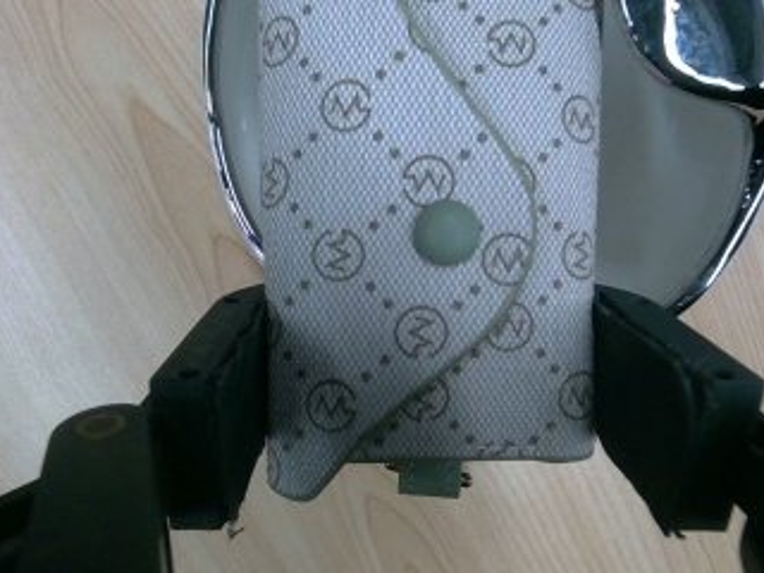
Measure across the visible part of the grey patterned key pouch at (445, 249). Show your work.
Actual size ≈ 5.3 cm
Opposite edges: (266, 249), (593, 249)
Size in the image = 593 - 266 = 327 px
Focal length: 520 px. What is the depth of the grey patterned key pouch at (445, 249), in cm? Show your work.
Distance from the camera = focal length × actual size / size in the image = 520 × 5.3 / 327 = 8.4 cm
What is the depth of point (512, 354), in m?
0.083
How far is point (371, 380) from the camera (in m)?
0.083
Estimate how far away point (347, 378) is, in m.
0.083
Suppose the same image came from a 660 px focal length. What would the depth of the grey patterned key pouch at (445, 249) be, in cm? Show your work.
Distance from the camera = focal length × actual size / size in the image = 660 × 5.3 / 327 = 10.7 cm
